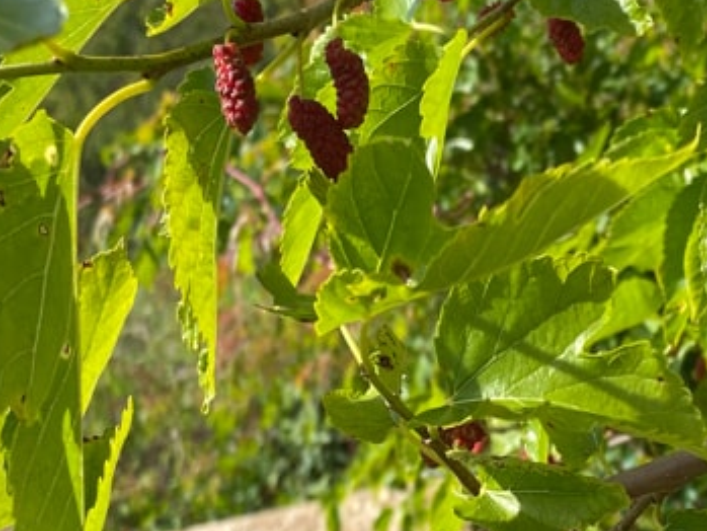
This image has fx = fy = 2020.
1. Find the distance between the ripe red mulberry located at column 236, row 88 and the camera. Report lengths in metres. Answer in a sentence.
From the viewpoint of this photo, the ripe red mulberry located at column 236, row 88 is 0.492 meters away.
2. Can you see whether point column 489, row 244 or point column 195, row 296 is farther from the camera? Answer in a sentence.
Comparing point column 195, row 296 and point column 489, row 244, the more distant object is point column 195, row 296.
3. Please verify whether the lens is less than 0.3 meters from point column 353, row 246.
no
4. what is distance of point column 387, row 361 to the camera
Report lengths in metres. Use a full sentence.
The distance between the camera and point column 387, row 361 comes out to 0.517 meters.
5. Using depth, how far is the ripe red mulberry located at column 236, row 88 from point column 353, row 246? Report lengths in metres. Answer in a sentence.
The distance from the ripe red mulberry located at column 236, row 88 to point column 353, row 246 is 0.054 meters.
